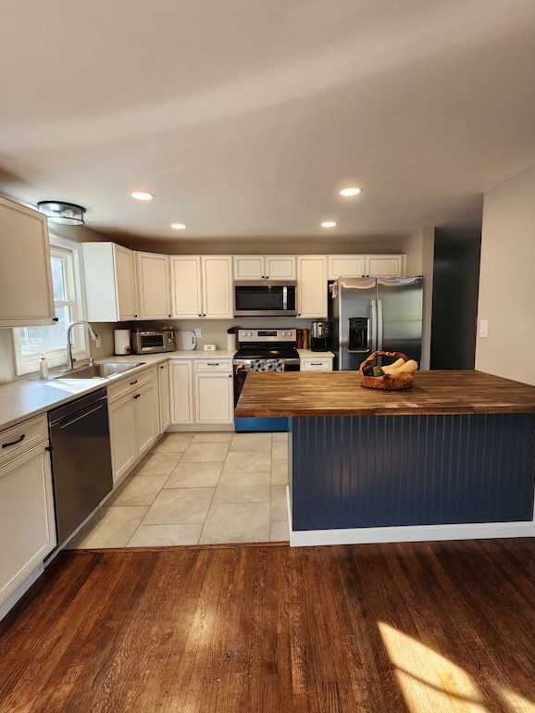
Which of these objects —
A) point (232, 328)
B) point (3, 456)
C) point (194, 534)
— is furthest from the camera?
point (232, 328)

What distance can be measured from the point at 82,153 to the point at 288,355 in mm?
2763

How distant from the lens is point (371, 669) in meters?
1.30

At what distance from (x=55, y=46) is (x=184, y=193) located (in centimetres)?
137

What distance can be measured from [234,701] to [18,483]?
4.41 feet

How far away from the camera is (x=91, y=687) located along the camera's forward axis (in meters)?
1.29

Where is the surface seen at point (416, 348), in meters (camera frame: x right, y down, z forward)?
(1.70, -0.09, 3.64)

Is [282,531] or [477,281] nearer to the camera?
[282,531]

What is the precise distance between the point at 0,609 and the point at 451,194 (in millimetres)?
3849

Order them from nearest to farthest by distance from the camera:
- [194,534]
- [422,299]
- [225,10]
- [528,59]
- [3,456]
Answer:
1. [225,10]
2. [528,59]
3. [3,456]
4. [194,534]
5. [422,299]

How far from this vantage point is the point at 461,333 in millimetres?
5111

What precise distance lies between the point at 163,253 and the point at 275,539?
367 centimetres

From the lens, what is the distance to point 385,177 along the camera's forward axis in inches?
86.6

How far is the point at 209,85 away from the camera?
4.23ft

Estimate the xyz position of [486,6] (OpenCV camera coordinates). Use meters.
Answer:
(0.67, -1.07, 0.94)

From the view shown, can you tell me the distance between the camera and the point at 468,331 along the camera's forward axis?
4.92m

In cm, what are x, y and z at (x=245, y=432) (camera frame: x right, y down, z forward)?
(-25, 90, 387)

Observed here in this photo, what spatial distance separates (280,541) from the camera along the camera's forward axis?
205 centimetres

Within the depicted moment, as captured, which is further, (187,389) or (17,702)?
(187,389)

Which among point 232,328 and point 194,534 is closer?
point 194,534

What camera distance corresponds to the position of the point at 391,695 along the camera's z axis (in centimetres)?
122

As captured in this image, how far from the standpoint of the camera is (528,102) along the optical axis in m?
1.40

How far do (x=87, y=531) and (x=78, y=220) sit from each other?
8.07 feet
